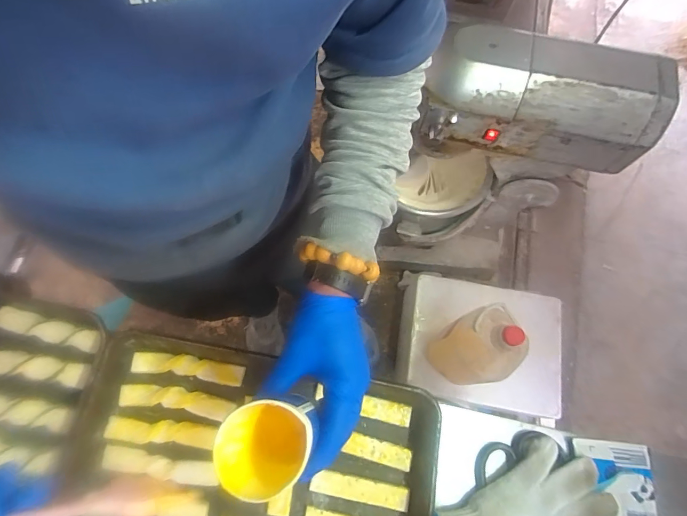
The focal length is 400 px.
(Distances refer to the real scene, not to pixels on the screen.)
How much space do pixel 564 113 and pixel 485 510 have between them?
602 millimetres

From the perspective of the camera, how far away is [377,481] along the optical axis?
45.9 cm

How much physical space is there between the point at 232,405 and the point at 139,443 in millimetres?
114

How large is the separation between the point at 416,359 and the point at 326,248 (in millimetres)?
826

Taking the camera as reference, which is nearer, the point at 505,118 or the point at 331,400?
the point at 331,400

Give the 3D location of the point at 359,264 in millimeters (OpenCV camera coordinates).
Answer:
(13, 6, 353)

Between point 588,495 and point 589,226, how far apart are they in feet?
7.56

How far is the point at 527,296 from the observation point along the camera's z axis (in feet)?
3.72

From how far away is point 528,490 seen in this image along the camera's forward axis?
0.45 metres

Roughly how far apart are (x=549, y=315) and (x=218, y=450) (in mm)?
1054

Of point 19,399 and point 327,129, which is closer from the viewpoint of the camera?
point 327,129

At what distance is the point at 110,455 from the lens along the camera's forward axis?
44.0cm

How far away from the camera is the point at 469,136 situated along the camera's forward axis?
2.596ft

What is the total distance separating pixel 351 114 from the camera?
353 millimetres

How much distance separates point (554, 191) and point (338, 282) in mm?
750

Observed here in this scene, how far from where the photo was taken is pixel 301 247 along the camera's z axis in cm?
37.0

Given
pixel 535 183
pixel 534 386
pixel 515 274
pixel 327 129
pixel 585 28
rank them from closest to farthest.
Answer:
pixel 327 129 → pixel 535 183 → pixel 534 386 → pixel 515 274 → pixel 585 28

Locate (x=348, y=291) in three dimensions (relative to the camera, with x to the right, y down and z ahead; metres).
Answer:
(0.003, 0.031, 0.364)

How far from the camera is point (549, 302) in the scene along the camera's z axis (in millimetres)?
1148

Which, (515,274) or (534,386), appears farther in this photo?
(515,274)

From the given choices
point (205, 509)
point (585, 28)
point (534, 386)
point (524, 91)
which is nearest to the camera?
point (205, 509)

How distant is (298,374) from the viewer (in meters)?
0.33

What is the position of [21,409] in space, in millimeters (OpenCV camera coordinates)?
(-388, 182, 443)
